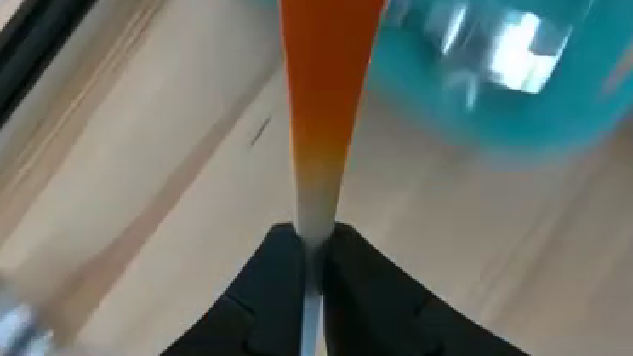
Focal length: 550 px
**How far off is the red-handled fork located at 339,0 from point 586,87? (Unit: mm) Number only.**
190

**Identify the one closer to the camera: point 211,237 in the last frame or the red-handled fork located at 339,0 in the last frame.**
red-handled fork located at 339,0 in the last frame

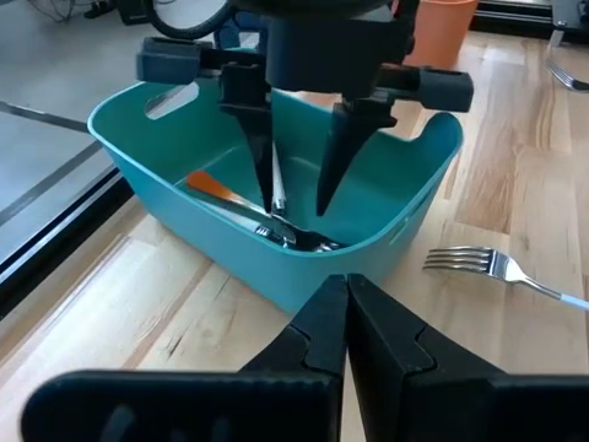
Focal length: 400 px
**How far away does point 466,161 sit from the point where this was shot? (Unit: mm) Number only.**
326

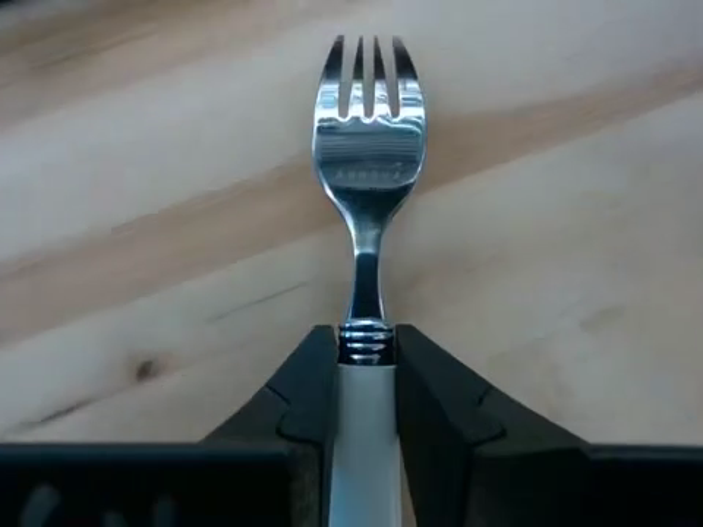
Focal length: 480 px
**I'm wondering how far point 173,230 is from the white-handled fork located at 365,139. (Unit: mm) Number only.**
53

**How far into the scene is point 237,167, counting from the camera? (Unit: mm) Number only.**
123

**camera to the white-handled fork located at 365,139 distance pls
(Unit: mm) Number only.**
112

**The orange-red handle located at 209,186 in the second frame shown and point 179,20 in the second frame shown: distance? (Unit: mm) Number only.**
128

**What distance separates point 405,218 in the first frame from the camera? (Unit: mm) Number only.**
265

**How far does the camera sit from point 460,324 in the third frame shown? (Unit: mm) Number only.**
117

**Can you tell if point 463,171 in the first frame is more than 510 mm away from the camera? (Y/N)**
N.

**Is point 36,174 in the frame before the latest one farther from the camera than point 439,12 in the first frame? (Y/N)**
Y.

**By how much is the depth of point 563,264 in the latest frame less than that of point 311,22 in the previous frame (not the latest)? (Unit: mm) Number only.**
31

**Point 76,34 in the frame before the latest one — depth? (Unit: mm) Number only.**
3020

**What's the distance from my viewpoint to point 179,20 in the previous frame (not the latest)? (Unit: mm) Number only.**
207

